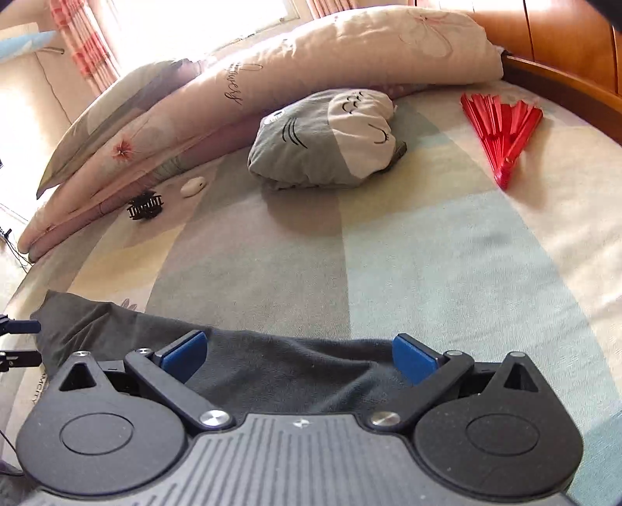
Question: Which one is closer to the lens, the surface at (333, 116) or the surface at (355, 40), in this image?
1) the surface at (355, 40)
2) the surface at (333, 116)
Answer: 2

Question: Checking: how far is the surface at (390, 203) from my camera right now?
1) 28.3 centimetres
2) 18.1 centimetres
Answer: 1

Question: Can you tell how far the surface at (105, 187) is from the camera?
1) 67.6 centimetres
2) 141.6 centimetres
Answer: 1

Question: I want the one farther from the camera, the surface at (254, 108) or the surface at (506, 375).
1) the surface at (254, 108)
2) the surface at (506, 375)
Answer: 1

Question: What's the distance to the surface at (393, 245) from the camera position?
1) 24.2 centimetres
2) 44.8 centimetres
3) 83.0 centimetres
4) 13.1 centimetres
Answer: 1

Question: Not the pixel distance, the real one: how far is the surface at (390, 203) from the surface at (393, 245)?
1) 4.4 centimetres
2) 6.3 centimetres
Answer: 2

